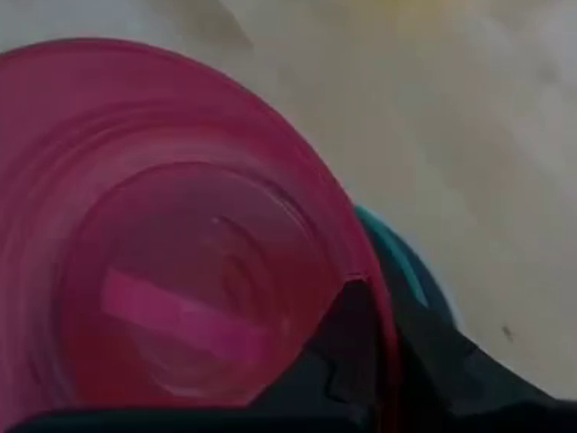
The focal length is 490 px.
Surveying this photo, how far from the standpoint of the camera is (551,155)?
0.886ft

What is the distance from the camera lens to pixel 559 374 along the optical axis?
0.240m

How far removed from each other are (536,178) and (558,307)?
0.073 m

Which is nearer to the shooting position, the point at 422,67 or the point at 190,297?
the point at 190,297

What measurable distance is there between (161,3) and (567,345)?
343 millimetres

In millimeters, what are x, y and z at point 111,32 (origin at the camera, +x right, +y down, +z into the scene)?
(-127, -133, 365)

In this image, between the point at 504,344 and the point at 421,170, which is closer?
the point at 504,344

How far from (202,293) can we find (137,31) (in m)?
0.275

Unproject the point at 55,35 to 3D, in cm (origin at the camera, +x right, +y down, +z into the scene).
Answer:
(-17.2, -13.3, 37.5)

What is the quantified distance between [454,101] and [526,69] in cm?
4.7

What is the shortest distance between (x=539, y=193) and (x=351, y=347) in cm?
23.6

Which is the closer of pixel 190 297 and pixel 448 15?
pixel 190 297

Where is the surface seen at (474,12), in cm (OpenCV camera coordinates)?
(11.8, -12.9, 30.5)

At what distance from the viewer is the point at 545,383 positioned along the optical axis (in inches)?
9.46

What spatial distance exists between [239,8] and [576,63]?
222 millimetres

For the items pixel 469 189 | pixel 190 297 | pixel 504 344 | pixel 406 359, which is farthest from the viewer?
pixel 469 189

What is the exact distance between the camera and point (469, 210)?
272mm

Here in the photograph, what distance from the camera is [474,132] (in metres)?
0.284

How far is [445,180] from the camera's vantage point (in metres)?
0.280

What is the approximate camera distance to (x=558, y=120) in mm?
275

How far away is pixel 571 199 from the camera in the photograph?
0.858ft

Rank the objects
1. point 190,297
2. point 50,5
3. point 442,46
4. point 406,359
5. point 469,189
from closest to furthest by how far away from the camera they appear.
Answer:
point 406,359, point 190,297, point 469,189, point 442,46, point 50,5

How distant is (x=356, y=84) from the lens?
1.017 ft
